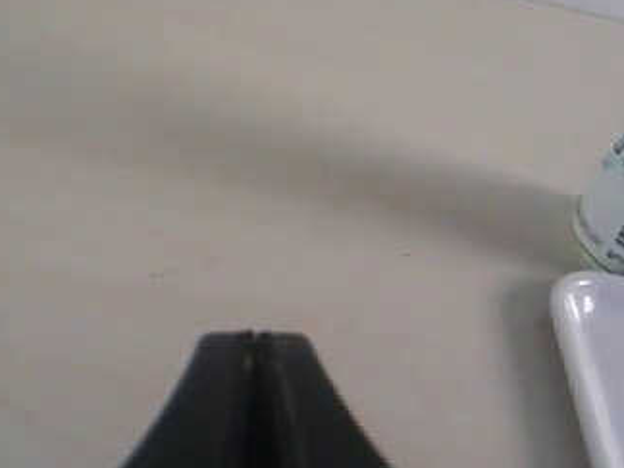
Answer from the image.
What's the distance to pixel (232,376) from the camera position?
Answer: Pixel (232,376) sits about 10.0cm away.
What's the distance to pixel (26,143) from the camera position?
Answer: Pixel (26,143) sits about 40.8cm away.
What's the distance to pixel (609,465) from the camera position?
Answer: Pixel (609,465) sits about 35.1cm away.
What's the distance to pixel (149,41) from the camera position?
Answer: Pixel (149,41) sits about 50.2cm away.
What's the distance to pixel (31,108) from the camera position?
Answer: Pixel (31,108) sits about 42.8cm away.
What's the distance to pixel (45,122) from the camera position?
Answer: Pixel (45,122) sits about 42.4cm away.
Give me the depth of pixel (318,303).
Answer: It's 38.4cm away.
